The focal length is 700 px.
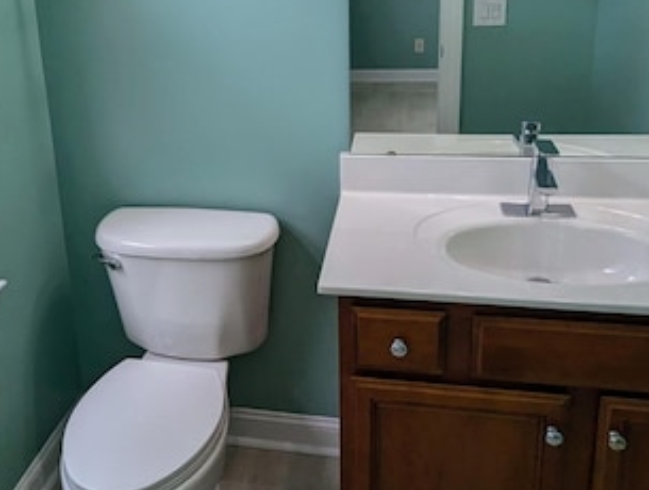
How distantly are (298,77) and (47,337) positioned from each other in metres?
1.04

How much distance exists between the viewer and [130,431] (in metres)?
1.60

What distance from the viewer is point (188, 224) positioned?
1.86m

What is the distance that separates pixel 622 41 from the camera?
5.59 ft

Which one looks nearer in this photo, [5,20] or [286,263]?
[5,20]

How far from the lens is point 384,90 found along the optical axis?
1798 mm

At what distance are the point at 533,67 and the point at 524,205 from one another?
1.10 feet

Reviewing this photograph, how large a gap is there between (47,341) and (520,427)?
128 centimetres

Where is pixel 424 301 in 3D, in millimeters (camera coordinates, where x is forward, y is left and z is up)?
(1375, -179, -98)

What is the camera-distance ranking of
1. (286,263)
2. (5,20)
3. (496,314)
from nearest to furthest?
(496,314), (5,20), (286,263)

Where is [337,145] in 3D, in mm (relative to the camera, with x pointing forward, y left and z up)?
(1843, -29, 263)

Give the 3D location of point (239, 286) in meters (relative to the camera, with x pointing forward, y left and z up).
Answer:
(1.83, 0.23, -0.10)

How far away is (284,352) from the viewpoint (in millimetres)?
2136

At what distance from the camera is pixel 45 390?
6.59 feet

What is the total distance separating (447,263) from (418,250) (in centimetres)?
8

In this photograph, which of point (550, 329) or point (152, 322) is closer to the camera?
point (550, 329)

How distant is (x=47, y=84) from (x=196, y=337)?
82 centimetres

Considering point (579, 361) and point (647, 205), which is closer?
point (579, 361)

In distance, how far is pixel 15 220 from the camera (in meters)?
1.76

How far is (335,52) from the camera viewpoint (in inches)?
68.9

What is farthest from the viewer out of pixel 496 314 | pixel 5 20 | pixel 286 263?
pixel 286 263

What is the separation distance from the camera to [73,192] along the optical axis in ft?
6.53

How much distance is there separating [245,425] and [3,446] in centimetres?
73
